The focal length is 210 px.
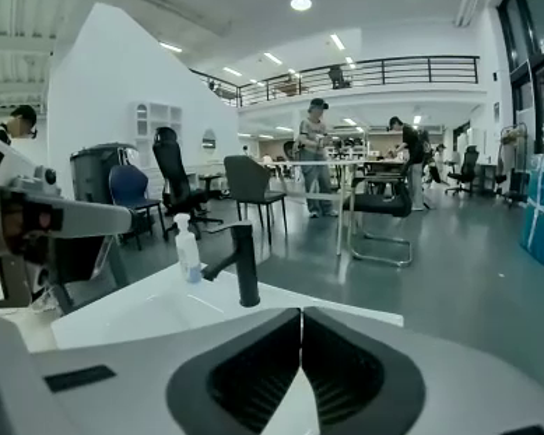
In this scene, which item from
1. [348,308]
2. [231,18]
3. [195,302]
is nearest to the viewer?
[348,308]

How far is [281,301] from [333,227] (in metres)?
1.981

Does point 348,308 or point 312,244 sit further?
point 312,244

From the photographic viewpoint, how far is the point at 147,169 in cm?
321.9

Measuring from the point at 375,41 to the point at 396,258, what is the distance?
6.398 meters

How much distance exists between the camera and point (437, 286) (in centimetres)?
106.8

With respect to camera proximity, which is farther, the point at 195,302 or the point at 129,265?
the point at 129,265

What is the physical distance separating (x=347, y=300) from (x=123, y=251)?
2.059 m

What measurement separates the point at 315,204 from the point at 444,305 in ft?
6.291

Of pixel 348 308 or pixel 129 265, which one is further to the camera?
pixel 129 265

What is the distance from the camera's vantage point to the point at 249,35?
5.666m

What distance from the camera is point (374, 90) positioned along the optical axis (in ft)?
14.881

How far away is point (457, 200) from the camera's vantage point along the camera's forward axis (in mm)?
3174

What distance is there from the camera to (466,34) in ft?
9.365

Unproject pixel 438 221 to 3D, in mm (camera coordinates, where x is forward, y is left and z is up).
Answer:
(2163, -2086, -83)

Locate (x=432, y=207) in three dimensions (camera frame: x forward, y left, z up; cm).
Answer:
(281.2, -259.3, 12.8)

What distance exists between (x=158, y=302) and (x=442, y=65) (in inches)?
273.07

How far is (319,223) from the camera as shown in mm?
2469

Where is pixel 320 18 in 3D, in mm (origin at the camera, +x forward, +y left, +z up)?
(4614, -1252, 5906)

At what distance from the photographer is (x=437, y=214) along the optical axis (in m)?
2.442

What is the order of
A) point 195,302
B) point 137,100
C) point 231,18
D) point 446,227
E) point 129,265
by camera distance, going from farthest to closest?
point 231,18, point 137,100, point 446,227, point 129,265, point 195,302

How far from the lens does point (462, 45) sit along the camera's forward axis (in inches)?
119.89

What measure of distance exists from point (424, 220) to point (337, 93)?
4.490 m
